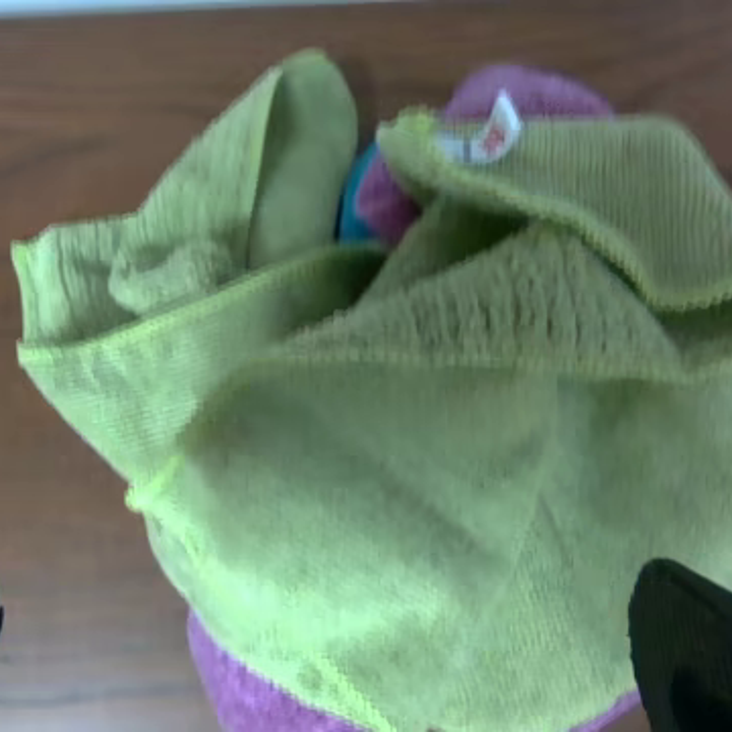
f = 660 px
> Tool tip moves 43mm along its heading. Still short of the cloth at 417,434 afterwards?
yes
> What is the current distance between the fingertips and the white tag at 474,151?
My estimate: 5.3in.
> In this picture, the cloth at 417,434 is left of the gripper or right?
It's right for the cloth at 417,434.
